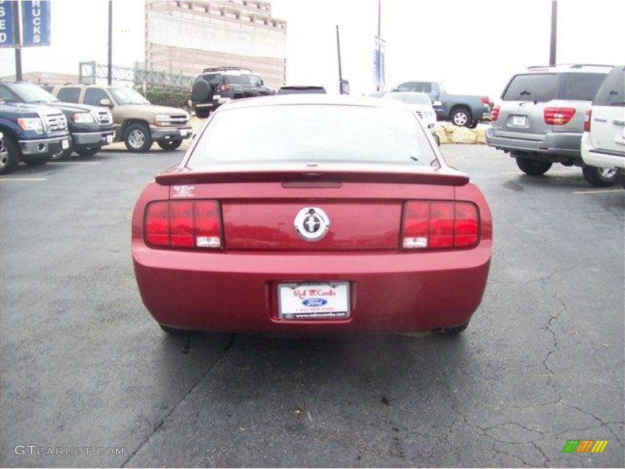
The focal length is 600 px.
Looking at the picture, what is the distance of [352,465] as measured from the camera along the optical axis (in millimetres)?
2514

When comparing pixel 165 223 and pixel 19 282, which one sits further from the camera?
pixel 19 282

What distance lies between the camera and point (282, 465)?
8.25ft

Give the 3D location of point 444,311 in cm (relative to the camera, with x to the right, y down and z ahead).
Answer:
(66, 39, 301)

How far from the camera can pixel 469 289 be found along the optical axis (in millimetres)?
3004

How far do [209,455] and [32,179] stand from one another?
9.98 metres

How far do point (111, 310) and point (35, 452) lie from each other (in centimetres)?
182

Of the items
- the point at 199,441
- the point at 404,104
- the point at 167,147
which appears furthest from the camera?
the point at 167,147

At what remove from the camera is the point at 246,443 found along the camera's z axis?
2.67 m

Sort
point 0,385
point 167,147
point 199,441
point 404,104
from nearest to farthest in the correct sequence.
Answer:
point 199,441 < point 0,385 < point 404,104 < point 167,147

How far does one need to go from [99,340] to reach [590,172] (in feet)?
29.3

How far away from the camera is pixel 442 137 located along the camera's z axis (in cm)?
1942

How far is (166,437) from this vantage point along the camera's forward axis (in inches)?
107

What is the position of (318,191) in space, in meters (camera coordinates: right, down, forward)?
(0.03, -0.21, 2.89)

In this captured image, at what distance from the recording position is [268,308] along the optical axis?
2885 mm

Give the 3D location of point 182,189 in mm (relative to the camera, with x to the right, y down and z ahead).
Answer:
(-652, -224, 3014)

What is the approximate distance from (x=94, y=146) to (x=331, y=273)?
13.0 m

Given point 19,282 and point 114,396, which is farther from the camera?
point 19,282

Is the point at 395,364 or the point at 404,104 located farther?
the point at 404,104

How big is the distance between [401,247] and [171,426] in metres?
1.38

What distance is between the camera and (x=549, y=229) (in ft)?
23.2

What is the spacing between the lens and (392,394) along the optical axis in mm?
3111

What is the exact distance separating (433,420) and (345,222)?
1028 millimetres
